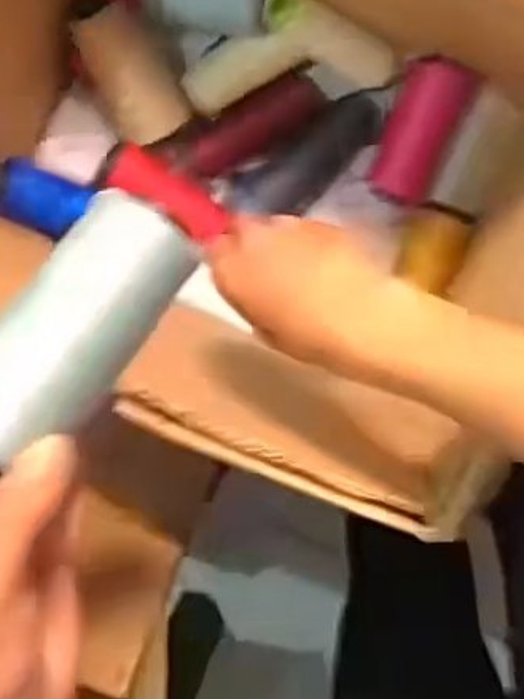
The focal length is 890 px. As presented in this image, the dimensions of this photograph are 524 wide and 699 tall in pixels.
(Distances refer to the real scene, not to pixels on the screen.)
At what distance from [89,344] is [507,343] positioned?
172mm

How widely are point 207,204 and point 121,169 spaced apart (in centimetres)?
7.4

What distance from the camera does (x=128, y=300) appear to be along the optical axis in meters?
0.325

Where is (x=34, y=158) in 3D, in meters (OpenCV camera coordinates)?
(-0.188, -0.159, 0.715)

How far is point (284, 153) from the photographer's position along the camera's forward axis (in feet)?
2.316

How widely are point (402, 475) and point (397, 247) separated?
0.718 ft

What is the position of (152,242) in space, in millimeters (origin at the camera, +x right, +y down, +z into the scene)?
(-40, -40, 324)

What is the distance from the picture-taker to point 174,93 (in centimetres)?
67.2

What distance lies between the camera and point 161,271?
328mm

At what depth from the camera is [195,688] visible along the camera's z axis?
4.283 ft

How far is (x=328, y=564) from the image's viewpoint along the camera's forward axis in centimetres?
138.9

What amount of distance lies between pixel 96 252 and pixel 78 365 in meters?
0.041

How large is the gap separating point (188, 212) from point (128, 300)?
0.379m

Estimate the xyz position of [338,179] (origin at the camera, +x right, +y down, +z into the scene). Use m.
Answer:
(0.062, -0.140, 0.713)

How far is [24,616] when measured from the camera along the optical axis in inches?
12.64

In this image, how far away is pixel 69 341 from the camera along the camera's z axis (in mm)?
319

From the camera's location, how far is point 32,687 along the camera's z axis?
1.076 ft

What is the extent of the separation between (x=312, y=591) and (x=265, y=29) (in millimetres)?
954
